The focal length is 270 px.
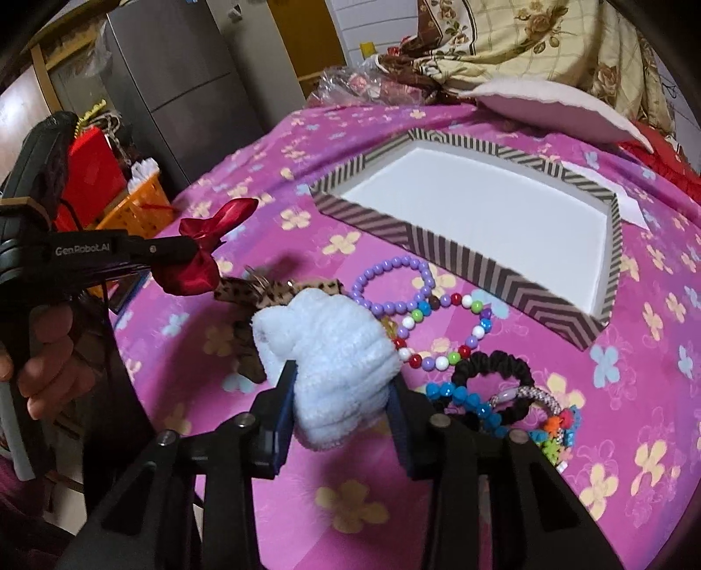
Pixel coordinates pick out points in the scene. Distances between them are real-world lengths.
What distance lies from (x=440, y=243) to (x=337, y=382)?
0.151 meters

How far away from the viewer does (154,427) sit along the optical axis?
19.8cm

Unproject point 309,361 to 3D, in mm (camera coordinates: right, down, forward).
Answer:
(-12, 25, 109)

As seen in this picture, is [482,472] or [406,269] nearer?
[482,472]

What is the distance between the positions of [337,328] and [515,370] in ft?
0.405

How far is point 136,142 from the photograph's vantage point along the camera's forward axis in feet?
3.103

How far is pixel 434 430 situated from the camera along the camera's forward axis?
0.238 ft

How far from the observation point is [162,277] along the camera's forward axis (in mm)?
160

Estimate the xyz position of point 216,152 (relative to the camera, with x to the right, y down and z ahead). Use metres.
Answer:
(-0.630, -0.763, 1.131)

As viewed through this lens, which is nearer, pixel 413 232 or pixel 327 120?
pixel 413 232

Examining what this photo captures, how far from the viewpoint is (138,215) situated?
0.418 meters

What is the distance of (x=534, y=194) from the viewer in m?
0.249

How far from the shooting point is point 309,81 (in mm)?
1094

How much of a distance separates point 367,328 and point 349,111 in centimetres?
81.7

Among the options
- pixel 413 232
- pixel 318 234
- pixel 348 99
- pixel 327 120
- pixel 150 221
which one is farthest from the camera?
pixel 348 99

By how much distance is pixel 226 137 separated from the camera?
114.0 cm

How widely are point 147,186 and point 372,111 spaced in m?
0.619
